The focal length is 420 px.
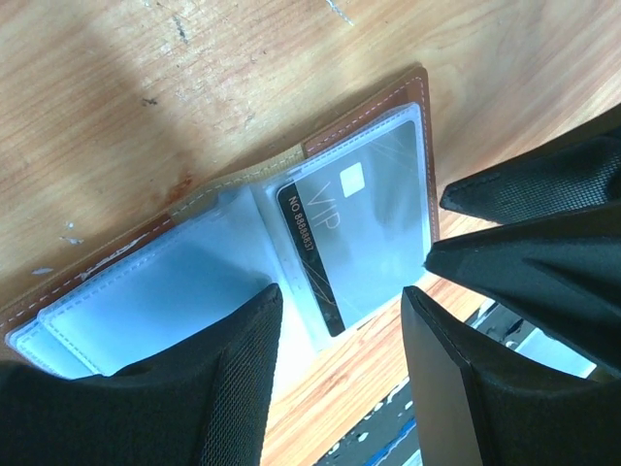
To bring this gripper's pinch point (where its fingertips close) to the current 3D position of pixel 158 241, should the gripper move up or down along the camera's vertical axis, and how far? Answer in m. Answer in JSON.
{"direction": "up", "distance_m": 0.018}

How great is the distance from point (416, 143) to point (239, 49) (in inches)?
2.90

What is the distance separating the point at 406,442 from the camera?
32.6 cm

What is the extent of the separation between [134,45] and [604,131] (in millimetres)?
146

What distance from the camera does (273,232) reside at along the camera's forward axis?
138mm

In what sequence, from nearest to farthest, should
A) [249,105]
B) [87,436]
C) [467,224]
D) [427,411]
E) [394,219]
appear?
1. [87,436]
2. [427,411]
3. [249,105]
4. [394,219]
5. [467,224]

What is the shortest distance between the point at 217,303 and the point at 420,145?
0.093 m

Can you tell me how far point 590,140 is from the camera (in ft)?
0.452

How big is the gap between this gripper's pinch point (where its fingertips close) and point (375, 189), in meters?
0.039

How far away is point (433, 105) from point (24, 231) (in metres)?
0.138

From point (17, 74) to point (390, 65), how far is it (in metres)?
0.103

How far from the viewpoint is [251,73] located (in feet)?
0.382

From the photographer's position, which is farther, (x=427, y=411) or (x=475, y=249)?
(x=475, y=249)

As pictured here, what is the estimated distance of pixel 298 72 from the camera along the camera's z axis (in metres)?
0.123

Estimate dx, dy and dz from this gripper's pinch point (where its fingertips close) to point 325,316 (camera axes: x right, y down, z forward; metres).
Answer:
(-0.004, 0.015, 0.026)

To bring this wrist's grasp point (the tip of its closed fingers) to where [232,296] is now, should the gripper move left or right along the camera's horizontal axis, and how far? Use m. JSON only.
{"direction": "left", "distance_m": 0.036}

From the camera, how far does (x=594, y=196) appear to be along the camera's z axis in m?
0.150

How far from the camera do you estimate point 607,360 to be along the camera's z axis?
0.433 ft

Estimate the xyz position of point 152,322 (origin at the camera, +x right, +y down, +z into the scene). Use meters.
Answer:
(-0.046, 0.026, 0.126)

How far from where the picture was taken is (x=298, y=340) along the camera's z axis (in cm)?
17.4

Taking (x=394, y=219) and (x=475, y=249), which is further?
(x=394, y=219)

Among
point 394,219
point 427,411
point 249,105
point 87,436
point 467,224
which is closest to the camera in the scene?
point 87,436

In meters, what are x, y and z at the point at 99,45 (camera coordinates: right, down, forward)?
(-0.046, -0.041, 0.095)

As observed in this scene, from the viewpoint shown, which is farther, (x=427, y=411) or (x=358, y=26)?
(x=358, y=26)

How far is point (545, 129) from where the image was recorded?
21.7 cm

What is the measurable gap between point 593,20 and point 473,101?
85 millimetres

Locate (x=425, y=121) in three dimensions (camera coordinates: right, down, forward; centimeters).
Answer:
(4.5, -4.3, 16.0)
